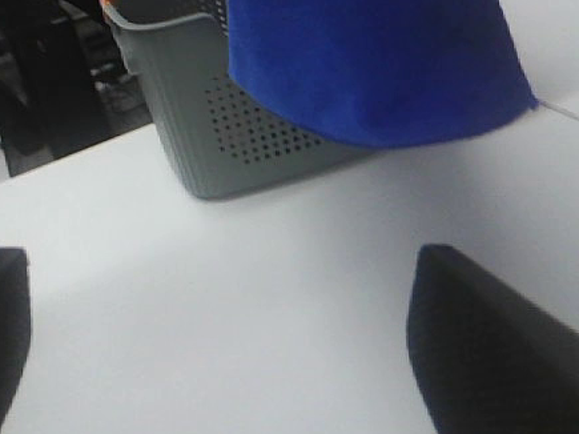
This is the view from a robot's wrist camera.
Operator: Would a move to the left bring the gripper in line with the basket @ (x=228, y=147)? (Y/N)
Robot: N
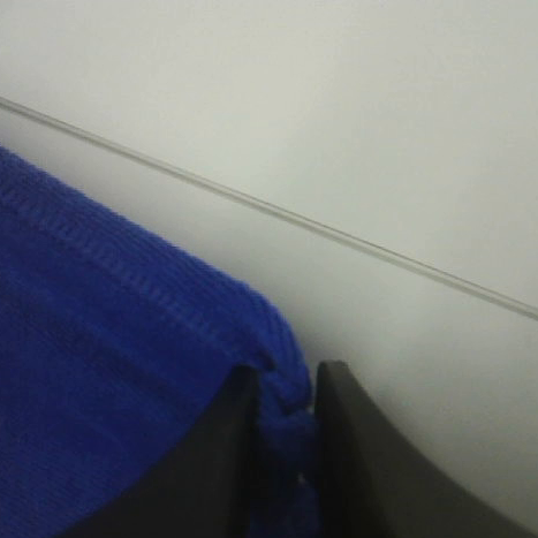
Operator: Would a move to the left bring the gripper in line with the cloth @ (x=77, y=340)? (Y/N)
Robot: Y
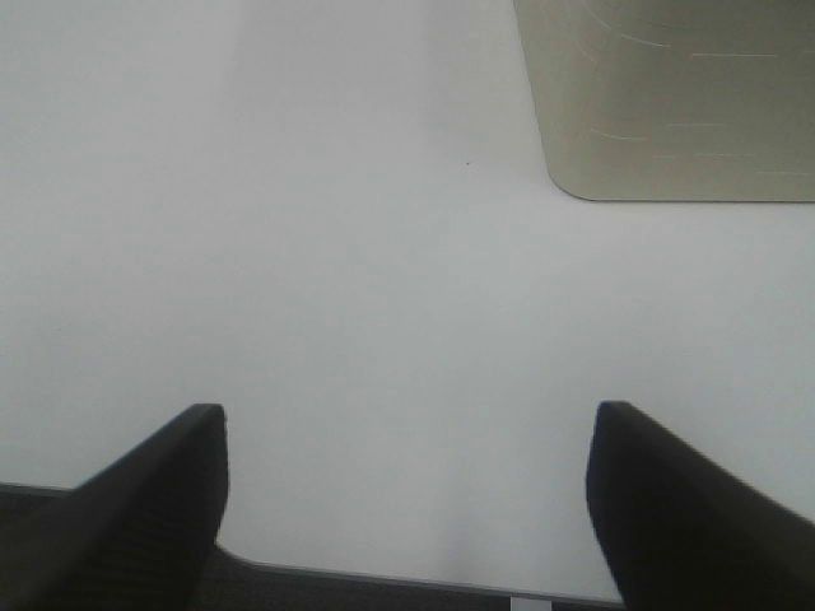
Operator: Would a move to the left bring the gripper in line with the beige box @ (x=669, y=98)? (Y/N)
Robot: N
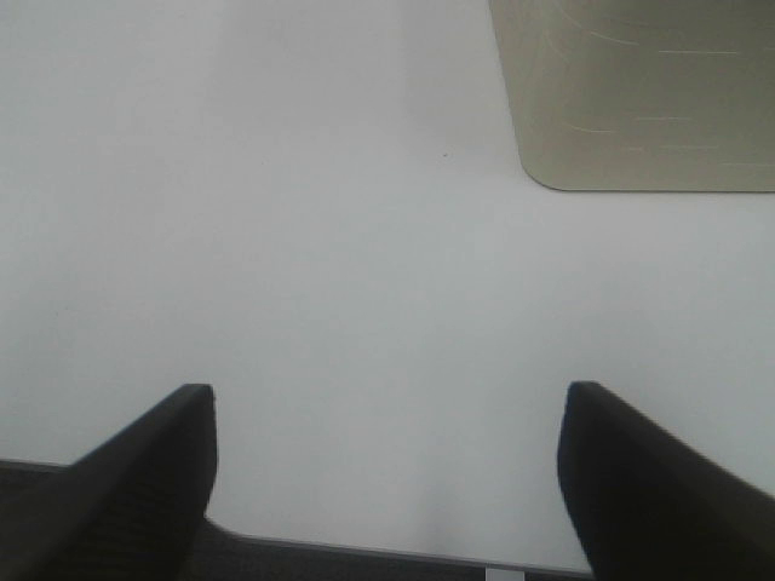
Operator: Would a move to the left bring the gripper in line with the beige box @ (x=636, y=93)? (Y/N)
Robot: N
